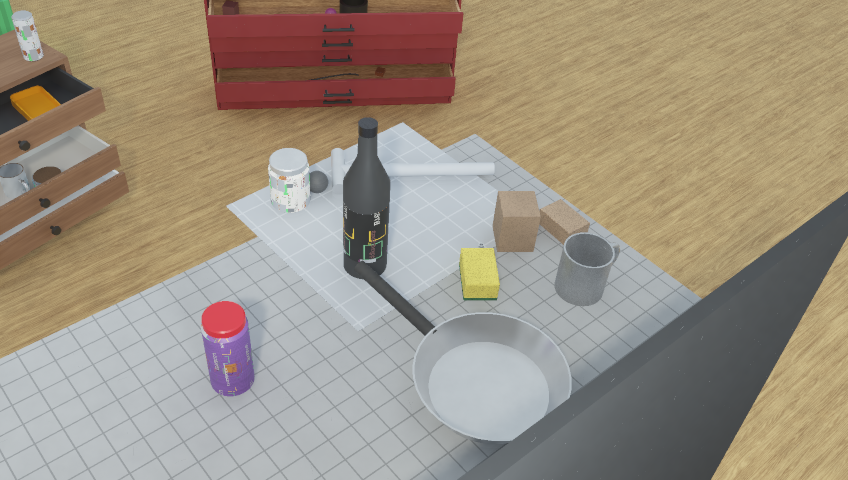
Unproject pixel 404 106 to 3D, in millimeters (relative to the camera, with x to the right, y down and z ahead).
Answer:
(-74, -505, 3205)

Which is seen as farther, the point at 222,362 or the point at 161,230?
the point at 161,230

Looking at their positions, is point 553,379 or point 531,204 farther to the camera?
point 531,204

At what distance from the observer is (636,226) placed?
2793 mm

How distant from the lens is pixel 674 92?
3.395 m

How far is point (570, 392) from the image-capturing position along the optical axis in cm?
125.5

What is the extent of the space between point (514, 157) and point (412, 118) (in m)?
0.420

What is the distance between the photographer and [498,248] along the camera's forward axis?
1517 millimetres

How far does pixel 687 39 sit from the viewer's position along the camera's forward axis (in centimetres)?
371.0

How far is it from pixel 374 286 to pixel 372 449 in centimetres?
27.1

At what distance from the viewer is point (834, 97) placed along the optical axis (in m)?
3.444

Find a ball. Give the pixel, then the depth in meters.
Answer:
(318, 181), 1.580 meters

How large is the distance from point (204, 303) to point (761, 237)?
2.036 m

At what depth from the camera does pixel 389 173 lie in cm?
164.3

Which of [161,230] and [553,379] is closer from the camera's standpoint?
[553,379]

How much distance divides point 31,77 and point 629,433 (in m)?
2.001

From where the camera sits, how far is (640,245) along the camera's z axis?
8.950ft

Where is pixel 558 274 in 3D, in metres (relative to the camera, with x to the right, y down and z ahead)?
(0.229, 0.059, 1.445)

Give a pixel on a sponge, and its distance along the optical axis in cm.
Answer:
[479,274], 142.4 cm
